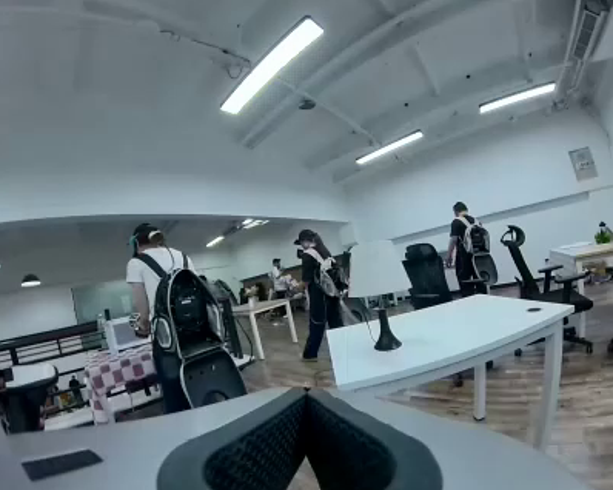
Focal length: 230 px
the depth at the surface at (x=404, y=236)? 196.1 inches
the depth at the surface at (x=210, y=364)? 41.1 inches
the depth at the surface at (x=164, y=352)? 37.1 inches
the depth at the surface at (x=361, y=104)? 137.7 inches
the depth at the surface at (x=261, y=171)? 163.3 inches
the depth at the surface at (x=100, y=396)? 39.9 inches
